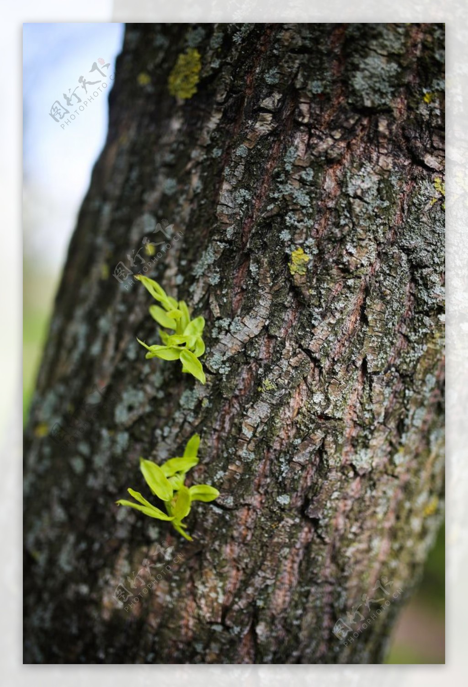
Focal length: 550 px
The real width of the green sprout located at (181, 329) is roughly 1.3 in.
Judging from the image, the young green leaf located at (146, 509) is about 1.1 in long.
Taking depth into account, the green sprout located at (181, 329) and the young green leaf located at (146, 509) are 3.5 in apart.
